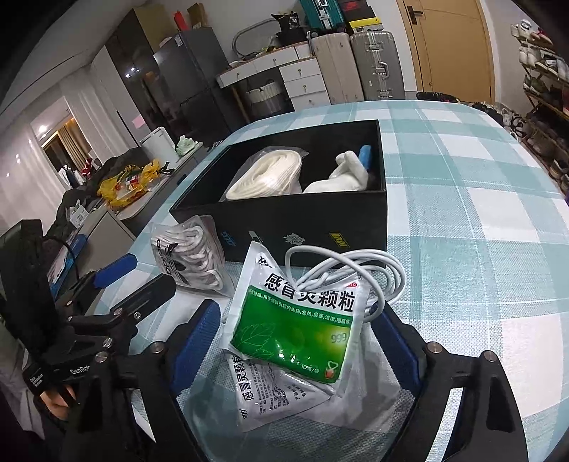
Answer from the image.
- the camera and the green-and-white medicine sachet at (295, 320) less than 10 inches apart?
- Yep.
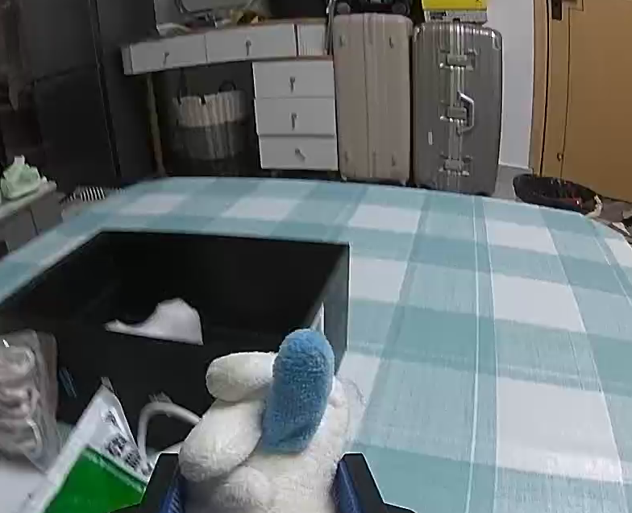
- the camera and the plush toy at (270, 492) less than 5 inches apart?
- Yep.
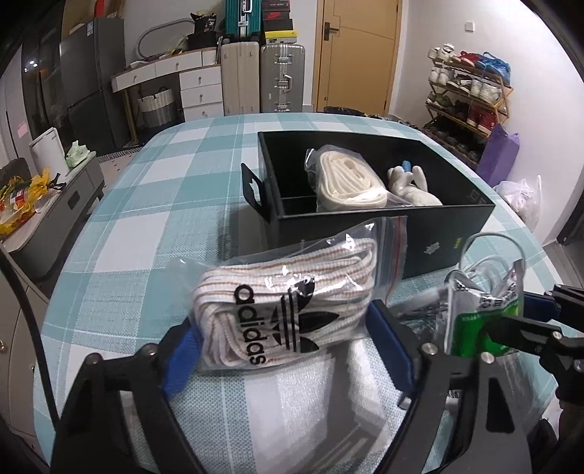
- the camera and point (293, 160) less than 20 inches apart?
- Yep.
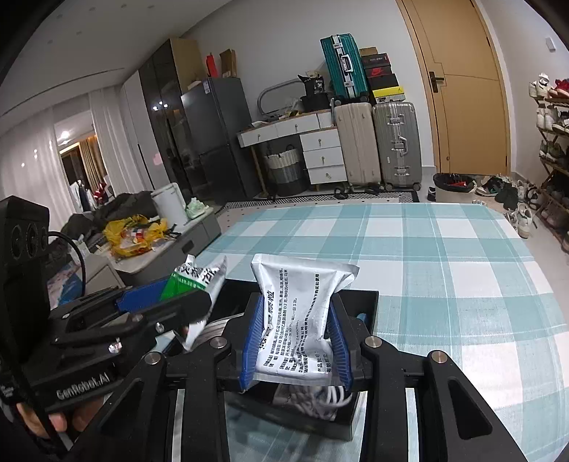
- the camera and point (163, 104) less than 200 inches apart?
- Yep.
